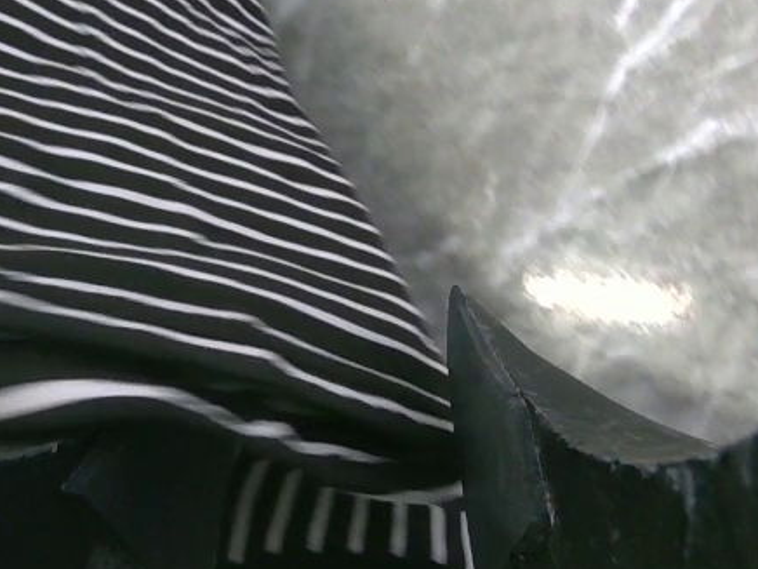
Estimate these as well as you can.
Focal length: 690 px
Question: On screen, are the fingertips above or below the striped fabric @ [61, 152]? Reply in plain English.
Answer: In the picture, the fingertips are below the striped fabric @ [61, 152].

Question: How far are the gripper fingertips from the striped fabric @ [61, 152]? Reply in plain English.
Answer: The gap is 6.5 cm.

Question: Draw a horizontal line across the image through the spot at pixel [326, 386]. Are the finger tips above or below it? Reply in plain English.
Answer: The finger tips appear above the spot at pixel [326, 386] in the image.

